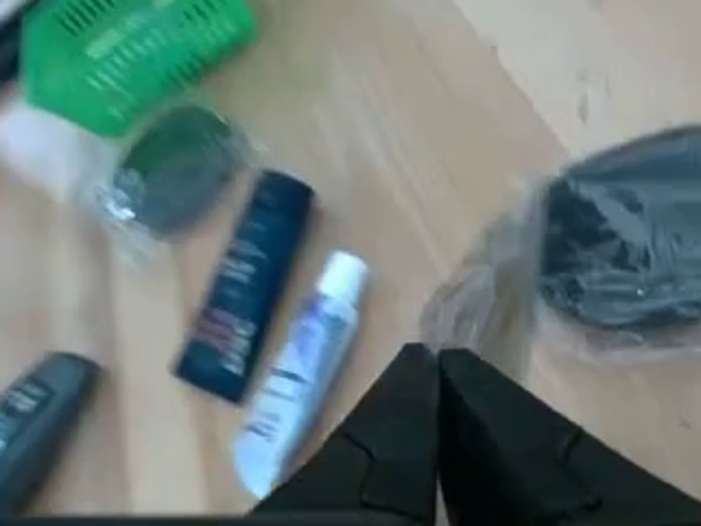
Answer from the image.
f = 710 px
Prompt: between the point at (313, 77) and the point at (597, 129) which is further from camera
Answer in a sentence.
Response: Measured from the camera, the farther of the point at (313, 77) and the point at (597, 129) is the point at (313, 77).

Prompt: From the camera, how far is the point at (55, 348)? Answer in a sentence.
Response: The distance from the camera to the point at (55, 348) is 39.0 cm.

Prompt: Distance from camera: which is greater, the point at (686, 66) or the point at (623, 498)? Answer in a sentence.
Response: Comparing the point at (623, 498) and the point at (686, 66), the more distant object is the point at (686, 66).

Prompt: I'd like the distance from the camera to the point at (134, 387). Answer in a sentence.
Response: The distance from the camera to the point at (134, 387) comes out to 34.5 cm.

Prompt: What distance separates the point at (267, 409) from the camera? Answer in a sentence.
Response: In camera coordinates, the point at (267, 409) has a depth of 27.8 cm.

